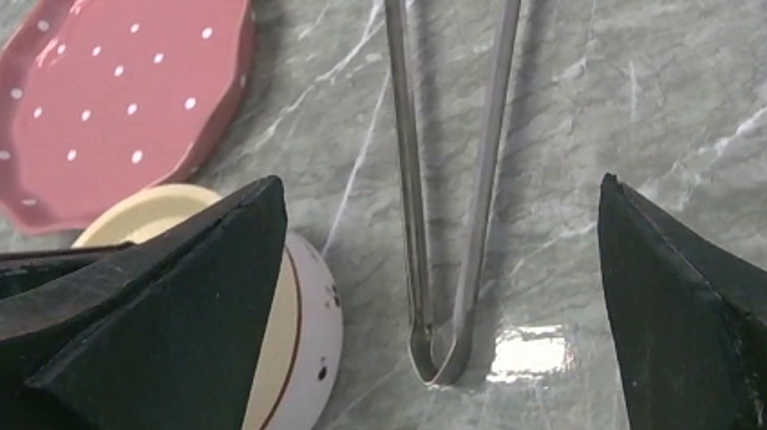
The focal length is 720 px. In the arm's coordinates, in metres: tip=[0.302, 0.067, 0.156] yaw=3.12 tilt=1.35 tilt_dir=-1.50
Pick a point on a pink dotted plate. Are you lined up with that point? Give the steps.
Pink dotted plate: at (120, 76)
Spot straight below the gripper: (601, 318)
Offset right in the picture ≈ -0.269 m
Offset up in the picture ≈ 0.151 m
Picture right, in the arm's axes = (cos(yaw), sin(yaw)) = (cos(3.12), sin(3.12)) = (-1.000, 0.022)
Picture up, in the arm's axes = (-sin(yaw), cos(yaw)) = (-0.022, -1.000)
Move = offset right × picture right + offset up × picture up = -0.269 × (-1.000, 0.022) + 0.151 × (-0.022, -1.000) = (0.266, -0.157) m
New position = tip + move = (0.302, 0.067) + (0.266, -0.157) = (0.568, -0.090) m
Length of the move = √(0.266² + (-0.157)²) = 0.309 m
Lined up (within 0.02 m)? 0.309 ≥ 0.02, so no
